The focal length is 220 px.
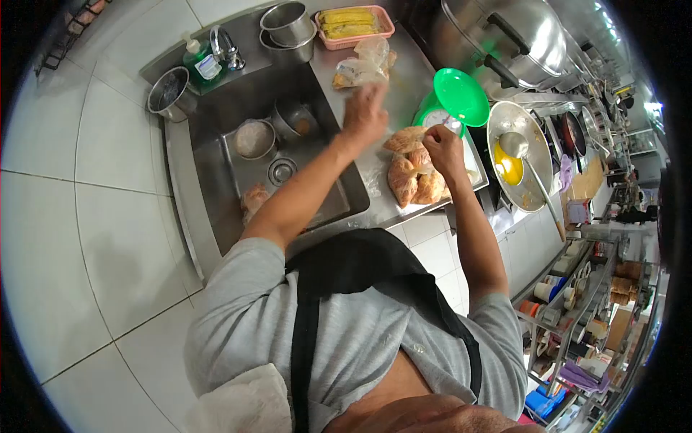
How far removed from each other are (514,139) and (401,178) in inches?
21.25

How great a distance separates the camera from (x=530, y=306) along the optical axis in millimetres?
1151

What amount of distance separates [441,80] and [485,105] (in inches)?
5.70

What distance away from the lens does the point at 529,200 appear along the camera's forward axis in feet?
1.944

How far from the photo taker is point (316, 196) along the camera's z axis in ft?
1.278

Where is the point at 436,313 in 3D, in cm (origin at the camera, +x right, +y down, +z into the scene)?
(12.2, 11.6, 23.3)

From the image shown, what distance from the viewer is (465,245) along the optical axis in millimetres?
365

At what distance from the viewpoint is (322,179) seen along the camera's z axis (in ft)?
1.266

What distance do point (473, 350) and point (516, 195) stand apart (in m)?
0.714

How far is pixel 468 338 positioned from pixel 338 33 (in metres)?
0.715

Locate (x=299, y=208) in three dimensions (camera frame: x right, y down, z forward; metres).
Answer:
(-0.063, -0.016, 0.373)

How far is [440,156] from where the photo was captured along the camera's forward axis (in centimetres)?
35.3

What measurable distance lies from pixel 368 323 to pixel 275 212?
22.8 cm

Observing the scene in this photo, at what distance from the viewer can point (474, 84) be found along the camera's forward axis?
0.414m

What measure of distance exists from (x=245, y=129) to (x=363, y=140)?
47.1cm

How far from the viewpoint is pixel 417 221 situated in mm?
1431

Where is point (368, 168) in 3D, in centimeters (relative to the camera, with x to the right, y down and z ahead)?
(7.9, -12.3, 54.4)

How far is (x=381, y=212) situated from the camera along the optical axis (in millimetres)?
543
